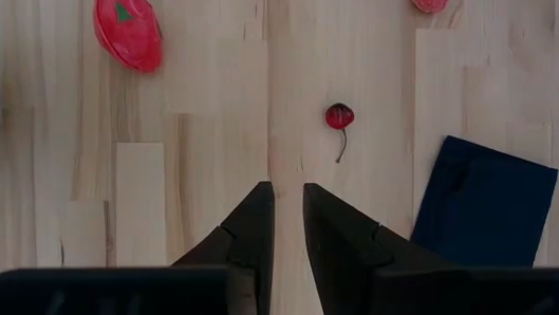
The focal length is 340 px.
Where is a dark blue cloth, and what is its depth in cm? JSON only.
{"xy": [485, 203], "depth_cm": 31.4}
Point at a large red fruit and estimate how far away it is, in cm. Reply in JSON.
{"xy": [126, 25], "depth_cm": 25.6}
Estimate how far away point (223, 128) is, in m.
0.31
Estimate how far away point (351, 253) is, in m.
0.07
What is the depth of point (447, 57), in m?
0.32
